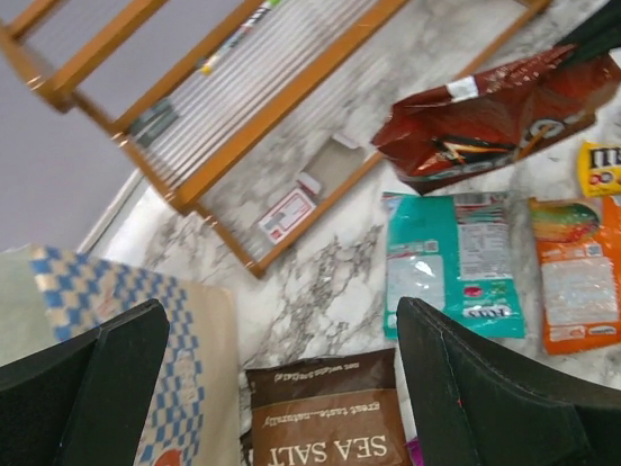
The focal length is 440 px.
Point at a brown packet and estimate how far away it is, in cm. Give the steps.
Pixel: (332, 458)
Edge pixels: (253, 449), (402, 430)
Size in the image = sqrt((402 - 253)^2 + (449 - 430)^2) = 150 px
Actual size ≈ 15.4 cm
Depth = focal length * actual size / size in the image = 440 * 15.4 / 150 = 45.2 cm
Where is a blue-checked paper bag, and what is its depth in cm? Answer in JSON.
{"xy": [64, 293], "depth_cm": 26.7}
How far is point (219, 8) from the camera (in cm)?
51.4
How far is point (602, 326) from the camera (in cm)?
40.7
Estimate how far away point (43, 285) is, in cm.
25.7
